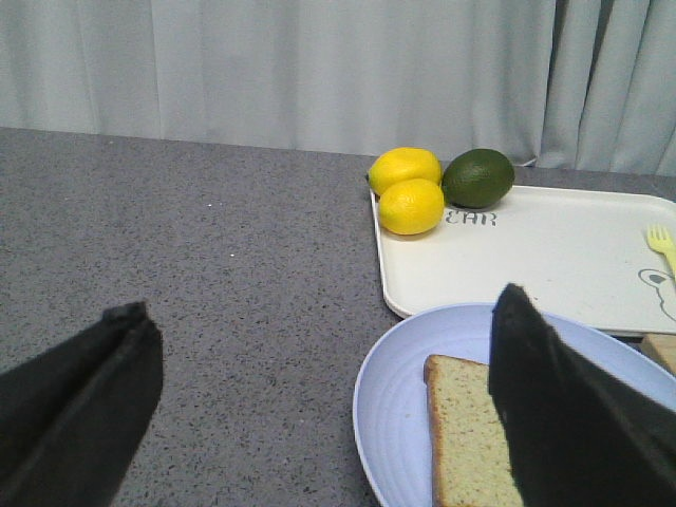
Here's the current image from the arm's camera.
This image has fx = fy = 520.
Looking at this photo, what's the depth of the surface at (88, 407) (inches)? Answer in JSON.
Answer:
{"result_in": 3.0}
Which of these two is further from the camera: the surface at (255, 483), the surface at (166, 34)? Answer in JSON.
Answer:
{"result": "surface at (166, 34)"}
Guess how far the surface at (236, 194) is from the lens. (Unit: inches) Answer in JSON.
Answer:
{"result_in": 23.5}
